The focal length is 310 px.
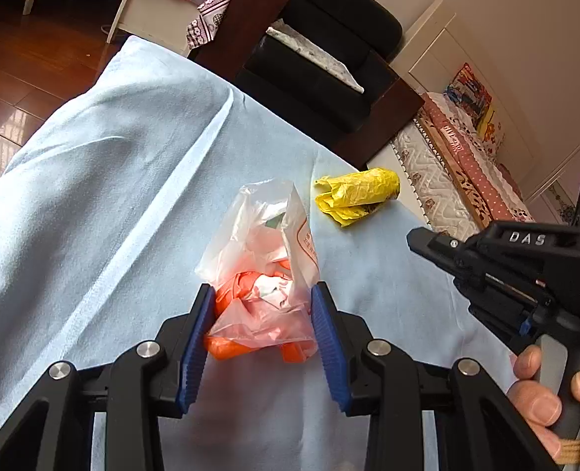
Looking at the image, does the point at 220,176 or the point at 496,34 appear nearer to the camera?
the point at 220,176

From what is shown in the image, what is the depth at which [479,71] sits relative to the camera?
1.530m

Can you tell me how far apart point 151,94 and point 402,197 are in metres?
1.157

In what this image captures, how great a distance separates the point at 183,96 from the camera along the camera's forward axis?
18.3 centimetres

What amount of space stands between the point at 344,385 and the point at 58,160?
0.141m

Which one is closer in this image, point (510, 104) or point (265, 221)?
point (265, 221)

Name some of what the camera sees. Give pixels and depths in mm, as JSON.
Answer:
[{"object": "trash bag", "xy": [267, 271], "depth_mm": 114}]

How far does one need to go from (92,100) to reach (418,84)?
194.9cm

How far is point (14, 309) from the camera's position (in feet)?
0.233

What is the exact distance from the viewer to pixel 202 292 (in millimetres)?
108

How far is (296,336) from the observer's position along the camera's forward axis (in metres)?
0.110

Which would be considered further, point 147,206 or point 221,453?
point 147,206

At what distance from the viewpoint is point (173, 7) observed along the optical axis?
87.6 cm

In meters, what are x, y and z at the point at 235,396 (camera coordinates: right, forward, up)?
(-0.021, 0.115, -0.068)

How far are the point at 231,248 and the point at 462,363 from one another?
8.9 centimetres

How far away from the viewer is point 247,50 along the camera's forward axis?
0.990 m

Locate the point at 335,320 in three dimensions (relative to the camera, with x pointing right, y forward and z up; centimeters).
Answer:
(1.5, 9.7, -2.8)

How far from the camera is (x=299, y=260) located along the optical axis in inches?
4.75
